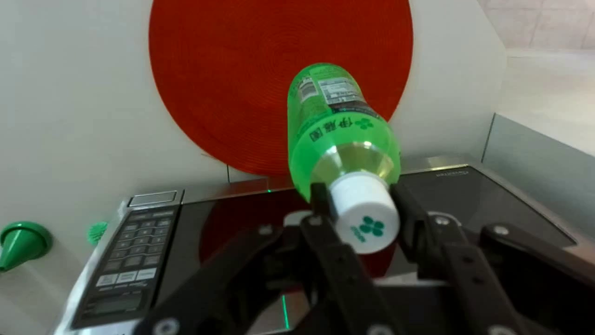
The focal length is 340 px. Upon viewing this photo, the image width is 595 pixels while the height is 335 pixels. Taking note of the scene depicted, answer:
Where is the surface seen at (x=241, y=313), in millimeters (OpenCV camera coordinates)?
(-17, 44, 104)

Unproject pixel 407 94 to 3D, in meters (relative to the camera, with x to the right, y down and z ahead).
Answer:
(0.171, -0.115, 0.535)

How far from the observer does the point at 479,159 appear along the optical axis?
605mm

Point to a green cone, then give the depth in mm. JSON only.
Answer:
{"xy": [26, 244], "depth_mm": 521}

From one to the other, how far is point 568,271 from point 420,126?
0.491 meters

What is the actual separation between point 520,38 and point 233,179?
2.829 feet

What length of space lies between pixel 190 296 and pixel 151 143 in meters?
0.468

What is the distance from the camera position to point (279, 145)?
21.26 inches

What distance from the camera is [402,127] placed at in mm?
559

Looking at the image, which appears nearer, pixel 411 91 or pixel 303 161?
pixel 303 161

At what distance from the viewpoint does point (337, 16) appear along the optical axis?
46.8 centimetres

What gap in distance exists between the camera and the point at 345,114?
0.195 metres

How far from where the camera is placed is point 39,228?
538 millimetres

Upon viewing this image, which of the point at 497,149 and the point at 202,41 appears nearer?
the point at 202,41

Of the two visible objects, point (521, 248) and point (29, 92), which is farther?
point (29, 92)

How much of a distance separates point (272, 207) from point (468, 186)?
0.279 meters

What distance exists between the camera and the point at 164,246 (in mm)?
403

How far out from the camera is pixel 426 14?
0.485 m

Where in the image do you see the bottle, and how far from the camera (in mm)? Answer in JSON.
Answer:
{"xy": [341, 121], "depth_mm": 192}
